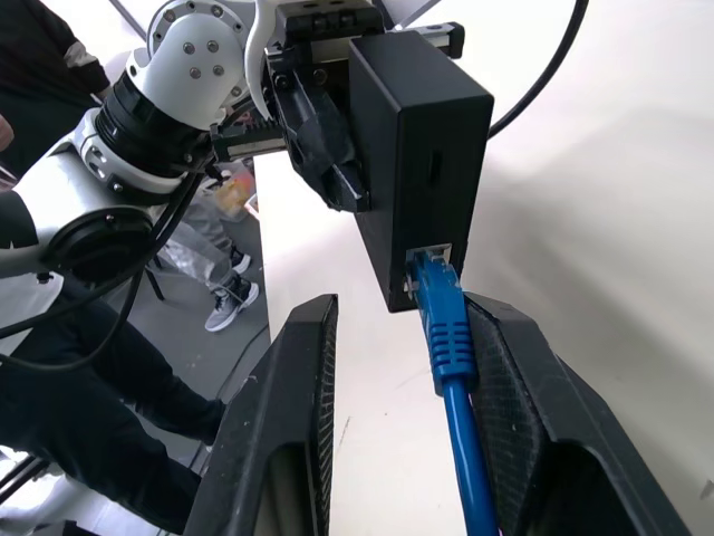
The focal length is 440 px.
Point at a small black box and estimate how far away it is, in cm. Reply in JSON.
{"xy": [420, 114], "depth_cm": 8.8}
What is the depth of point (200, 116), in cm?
22.8
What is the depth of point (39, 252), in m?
0.238
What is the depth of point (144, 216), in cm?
26.2
